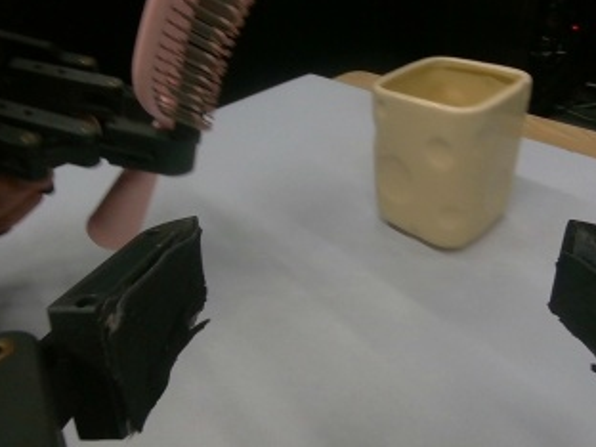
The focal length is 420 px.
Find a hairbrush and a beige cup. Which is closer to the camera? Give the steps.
Hairbrush: pixel (193, 18), depth ≈ 16.2 cm
Beige cup: pixel (478, 88), depth ≈ 29.8 cm
Compare the depths: 16.2 < 29.8
Answer: hairbrush
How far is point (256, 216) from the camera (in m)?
0.356
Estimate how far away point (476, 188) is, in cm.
26.3
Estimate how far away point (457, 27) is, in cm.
165.0
